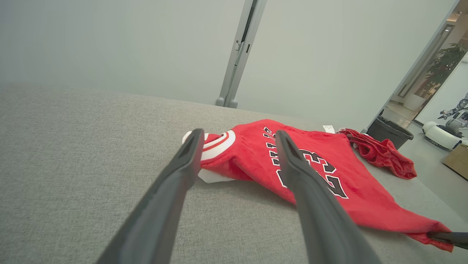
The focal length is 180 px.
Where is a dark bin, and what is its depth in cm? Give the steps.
Pixel: (389, 132)
Edges: (374, 121), (402, 144)
Apparent size = √((402 - 374)² + (144 - 121)²) = 36 px
Real size ≈ 21.1 cm
Depth = focal length · real size / apparent size = 180 · 21.1 / 36 = 105.5 cm
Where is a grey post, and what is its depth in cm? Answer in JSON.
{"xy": [237, 55], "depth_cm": 77.2}
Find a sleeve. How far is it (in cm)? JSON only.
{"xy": [219, 141], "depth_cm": 23.2}
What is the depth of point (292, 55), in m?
0.831
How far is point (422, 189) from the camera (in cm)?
43.2
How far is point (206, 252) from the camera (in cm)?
17.8
